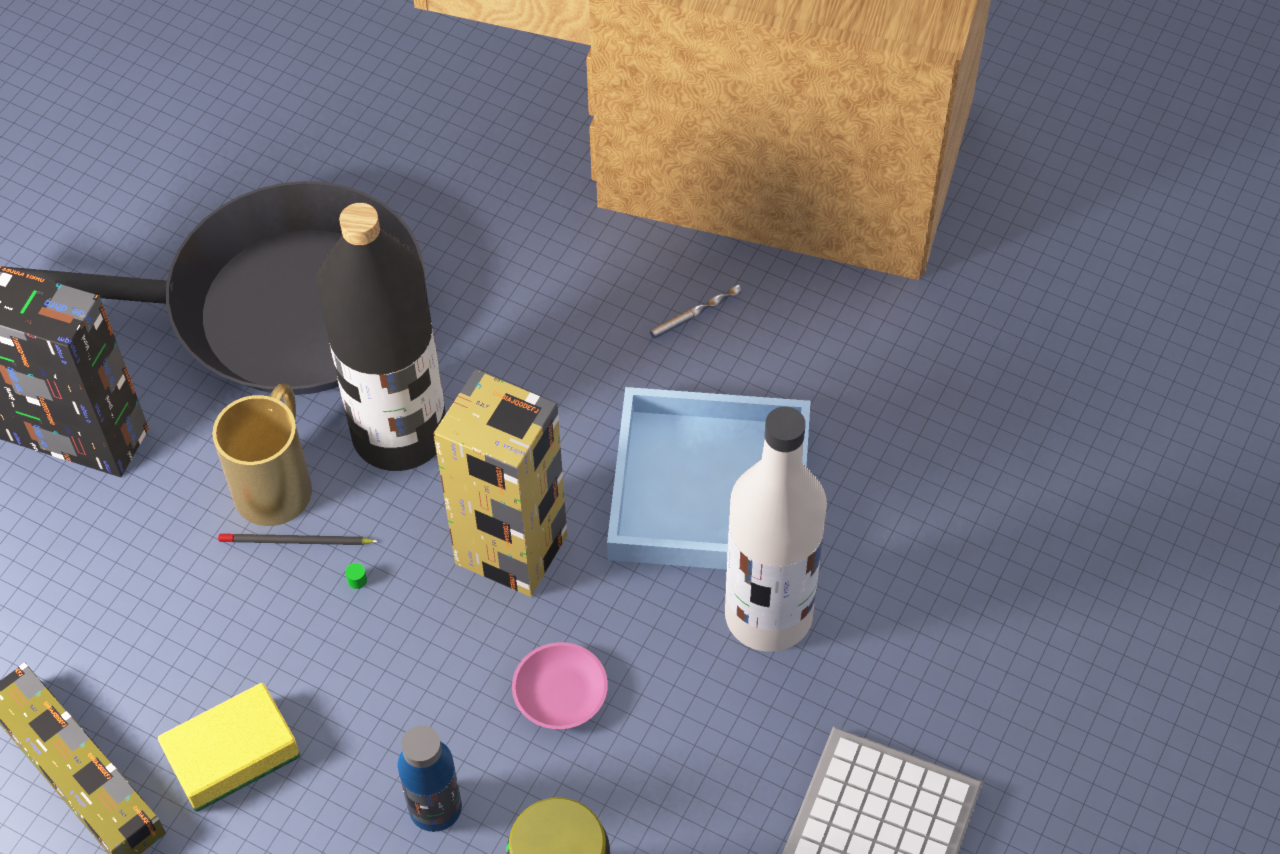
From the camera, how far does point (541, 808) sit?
163.8 cm

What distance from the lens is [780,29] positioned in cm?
182.3

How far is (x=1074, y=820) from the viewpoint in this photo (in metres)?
1.755

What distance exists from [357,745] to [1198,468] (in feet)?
2.568

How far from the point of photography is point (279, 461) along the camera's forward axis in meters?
1.835

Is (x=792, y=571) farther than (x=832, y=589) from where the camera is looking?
No

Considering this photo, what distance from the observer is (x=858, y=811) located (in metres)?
1.746

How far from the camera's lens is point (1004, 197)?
2103 mm

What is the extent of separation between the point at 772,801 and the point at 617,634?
200 millimetres

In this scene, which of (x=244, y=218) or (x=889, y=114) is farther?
(x=244, y=218)

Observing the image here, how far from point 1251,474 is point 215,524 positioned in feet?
3.034

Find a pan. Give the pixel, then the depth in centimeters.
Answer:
(253, 284), 205.0 centimeters

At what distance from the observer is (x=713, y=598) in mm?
1868

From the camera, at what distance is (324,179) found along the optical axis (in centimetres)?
212.3

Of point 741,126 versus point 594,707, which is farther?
point 741,126

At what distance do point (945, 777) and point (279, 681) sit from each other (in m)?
0.563

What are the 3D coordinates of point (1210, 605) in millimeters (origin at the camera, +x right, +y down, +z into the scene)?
(492, 154, 1860)

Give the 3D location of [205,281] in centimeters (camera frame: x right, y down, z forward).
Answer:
(-41.2, -13.8, 204.4)

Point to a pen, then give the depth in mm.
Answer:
(294,539), 1895 mm
